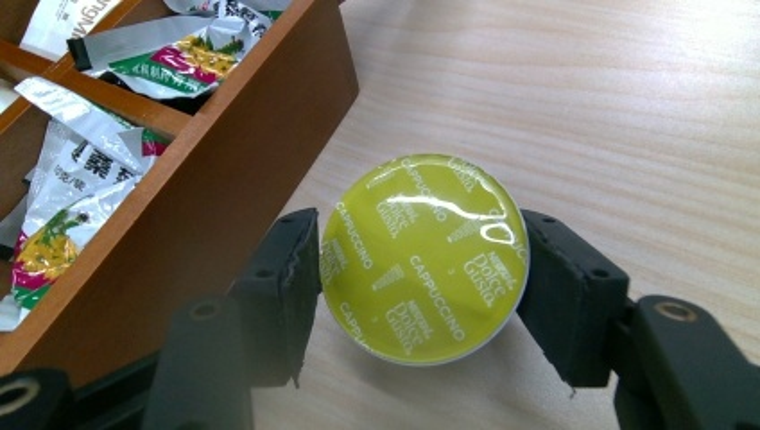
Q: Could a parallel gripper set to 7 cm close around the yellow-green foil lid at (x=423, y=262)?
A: yes
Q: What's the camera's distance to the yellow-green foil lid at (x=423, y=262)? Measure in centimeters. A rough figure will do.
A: 8 cm
